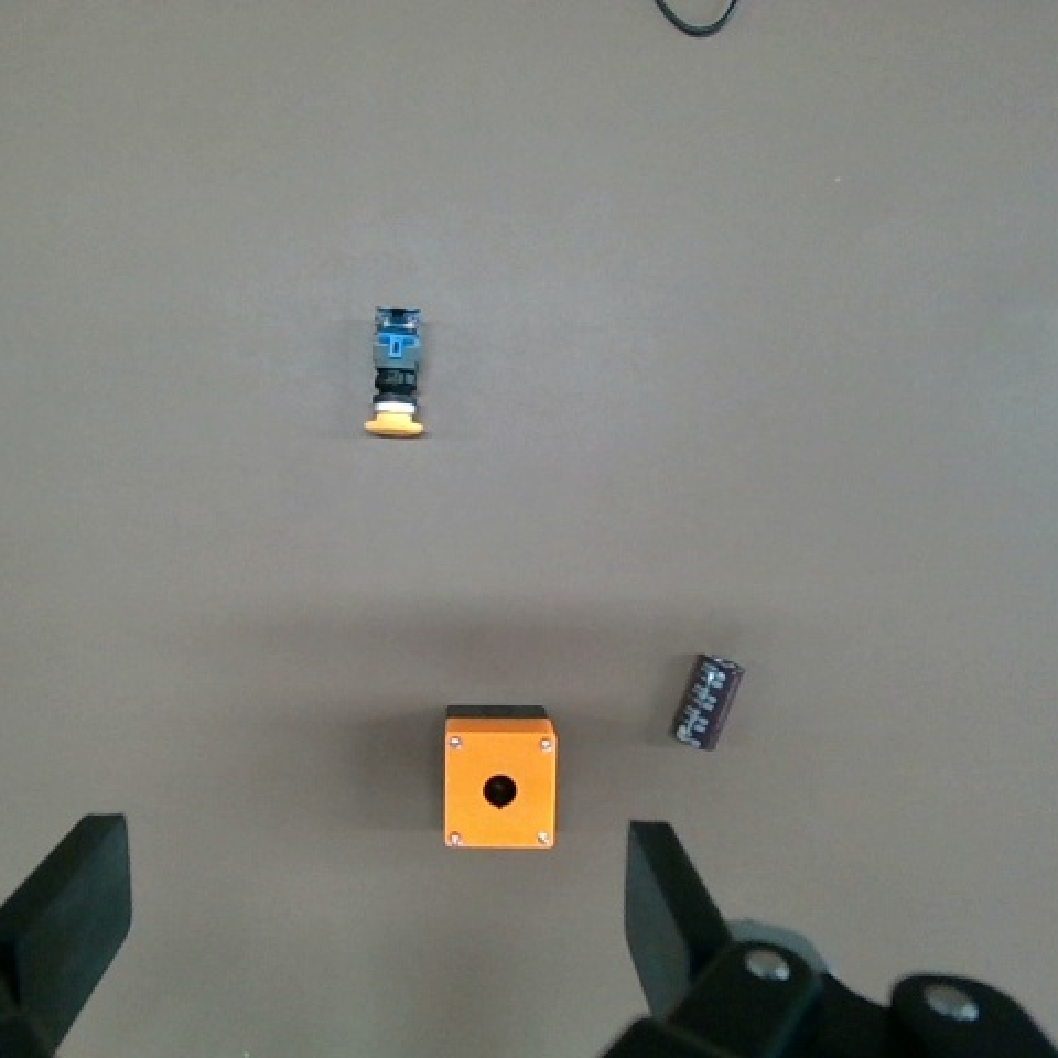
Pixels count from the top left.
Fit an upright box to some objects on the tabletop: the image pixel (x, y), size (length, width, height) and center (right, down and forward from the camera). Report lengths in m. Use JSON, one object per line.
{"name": "orange box", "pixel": [501, 761], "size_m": [0.082, 0.073, 0.060], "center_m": [-0.021, 0.165, 0.587]}
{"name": "black cylindrical capacitor", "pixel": [713, 686], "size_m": [0.063, 0.028, 0.027], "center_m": [0.123, 0.120, 0.612]}

